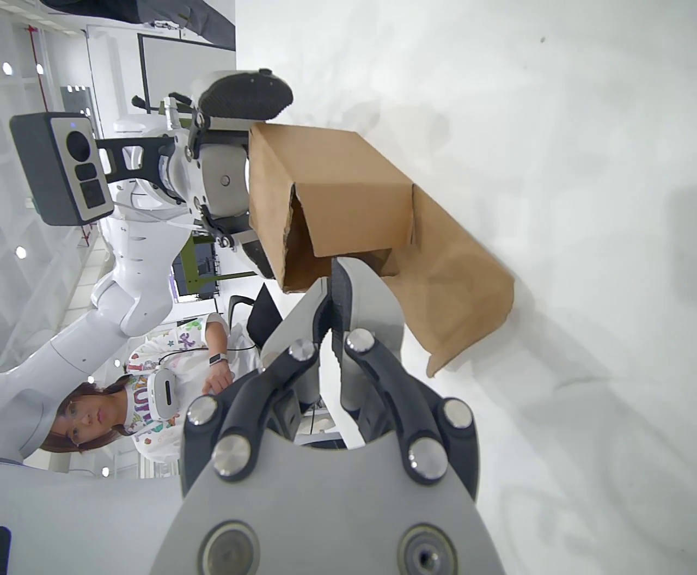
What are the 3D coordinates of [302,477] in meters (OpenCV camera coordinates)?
(-0.008, 0.043, 0.053)

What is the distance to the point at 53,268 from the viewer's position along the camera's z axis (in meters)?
4.972

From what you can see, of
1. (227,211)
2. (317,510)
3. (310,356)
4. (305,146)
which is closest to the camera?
(317,510)

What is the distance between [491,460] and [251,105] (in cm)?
26.2

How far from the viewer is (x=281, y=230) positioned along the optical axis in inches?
6.09

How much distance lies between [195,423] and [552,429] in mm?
148

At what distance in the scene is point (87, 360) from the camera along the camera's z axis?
0.422 metres

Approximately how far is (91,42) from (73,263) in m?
4.558

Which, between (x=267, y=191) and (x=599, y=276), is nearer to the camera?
(x=599, y=276)

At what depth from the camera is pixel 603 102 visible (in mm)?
77

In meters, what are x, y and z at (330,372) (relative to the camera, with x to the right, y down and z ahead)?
(-0.013, 0.130, 0.348)

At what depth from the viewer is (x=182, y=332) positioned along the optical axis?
3.004 feet

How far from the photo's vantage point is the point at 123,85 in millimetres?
4923

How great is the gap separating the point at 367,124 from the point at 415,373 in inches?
7.51

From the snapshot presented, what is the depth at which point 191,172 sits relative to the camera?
20.6 cm

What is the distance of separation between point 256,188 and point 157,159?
0.391 feet

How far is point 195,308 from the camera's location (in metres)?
5.046

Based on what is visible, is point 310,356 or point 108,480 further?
point 108,480

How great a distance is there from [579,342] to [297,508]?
0.118 meters

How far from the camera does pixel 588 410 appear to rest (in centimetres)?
9.7

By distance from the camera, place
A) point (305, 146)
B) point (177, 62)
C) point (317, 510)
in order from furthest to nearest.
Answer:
point (177, 62) > point (305, 146) > point (317, 510)

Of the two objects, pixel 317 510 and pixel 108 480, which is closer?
pixel 317 510

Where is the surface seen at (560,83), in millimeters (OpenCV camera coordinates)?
(82, -72, 86)
